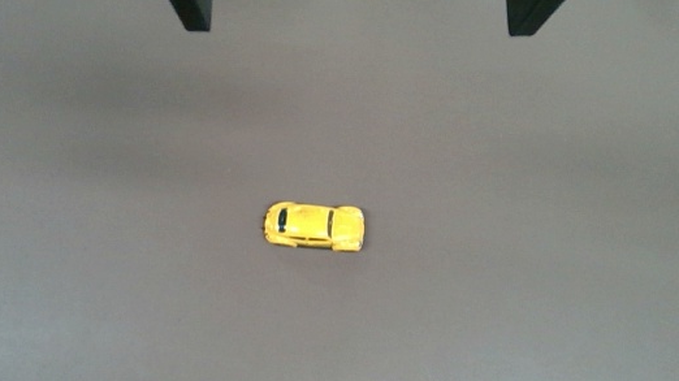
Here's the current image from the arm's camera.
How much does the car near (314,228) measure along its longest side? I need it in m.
0.107 m

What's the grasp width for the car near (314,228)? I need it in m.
0.045 m

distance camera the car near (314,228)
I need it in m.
0.520 m

